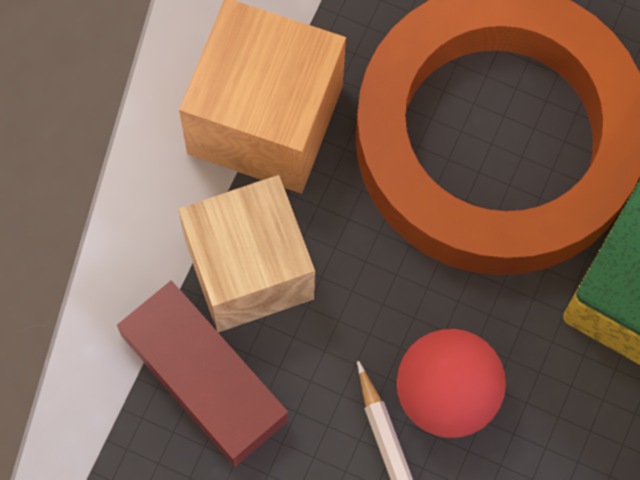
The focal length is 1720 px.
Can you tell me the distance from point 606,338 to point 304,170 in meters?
0.131

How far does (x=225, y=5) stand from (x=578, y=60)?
5.46 inches

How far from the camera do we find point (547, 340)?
2.155 ft

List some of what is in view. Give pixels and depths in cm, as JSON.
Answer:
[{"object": "ball", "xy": [451, 383], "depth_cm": 61.1}]

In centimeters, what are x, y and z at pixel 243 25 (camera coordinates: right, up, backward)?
(-2.9, 8.0, -64.1)

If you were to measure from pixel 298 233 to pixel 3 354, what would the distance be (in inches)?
35.37

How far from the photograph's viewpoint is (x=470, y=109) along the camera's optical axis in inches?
26.94

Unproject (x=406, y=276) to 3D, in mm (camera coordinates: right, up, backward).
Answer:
(33, -14, -664)

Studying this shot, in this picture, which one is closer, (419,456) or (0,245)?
(419,456)

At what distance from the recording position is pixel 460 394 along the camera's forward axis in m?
0.611

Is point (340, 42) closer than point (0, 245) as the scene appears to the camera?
Yes

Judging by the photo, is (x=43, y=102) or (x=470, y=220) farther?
(x=43, y=102)

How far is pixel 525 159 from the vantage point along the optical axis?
2.226 feet

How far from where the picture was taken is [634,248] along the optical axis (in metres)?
0.628

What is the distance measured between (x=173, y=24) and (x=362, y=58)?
0.255 ft

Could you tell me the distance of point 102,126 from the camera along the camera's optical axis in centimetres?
154.2

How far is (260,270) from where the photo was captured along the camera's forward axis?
623mm

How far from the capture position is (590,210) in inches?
25.48
